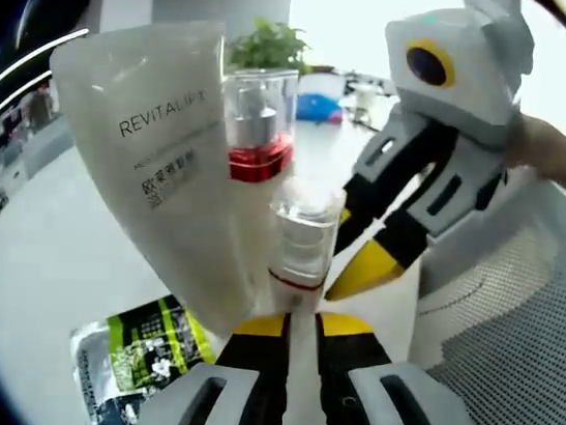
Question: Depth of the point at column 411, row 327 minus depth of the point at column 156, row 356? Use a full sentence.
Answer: Taking the point at column 156, row 356 as the reference, the point at column 411, row 327 is farther away by 2.4 centimetres.

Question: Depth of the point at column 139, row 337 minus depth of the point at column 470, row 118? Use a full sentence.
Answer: Taking the point at column 470, row 118 as the reference, the point at column 139, row 337 is farther away by 6.4 centimetres.

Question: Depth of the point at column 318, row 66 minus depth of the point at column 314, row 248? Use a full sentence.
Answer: Taking the point at column 314, row 248 as the reference, the point at column 318, row 66 is farther away by 77.9 centimetres.

